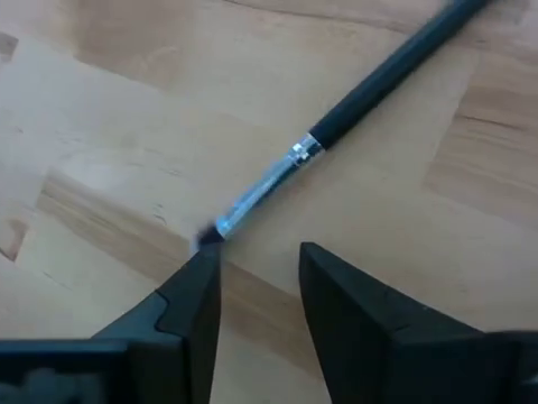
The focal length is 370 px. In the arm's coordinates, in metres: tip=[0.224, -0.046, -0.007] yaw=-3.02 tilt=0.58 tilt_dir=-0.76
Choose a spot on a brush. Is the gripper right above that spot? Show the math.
Brush: pixel (417, 49)
Going straight down, the gripper lands at: (272, 259)
Offset right in the image ≈ 0.043 m
Offset up in the image ≈ 0.059 m
Image right, in the arm's axes = (cos(yaw), sin(yaw)) = (cos(-3.02), sin(-3.02)) = (-0.993, -0.121)
Image up, in the arm's axes = (-sin(yaw), cos(yaw)) = (0.121, -0.993)
Move = offset right × image right + offset up × image up = 0.043 × (-0.993, -0.121) + 0.059 × (0.121, -0.993) = (-0.036, -0.064) m
Target = tip + move = (0.224, -0.046) + (-0.036, -0.064) = (0.188, -0.110) m
Length of the move = √((-0.036)² + (-0.064)²) = 0.073 m
Lined up (within 0.02 m)? 0.073 ≥ 0.02, so no
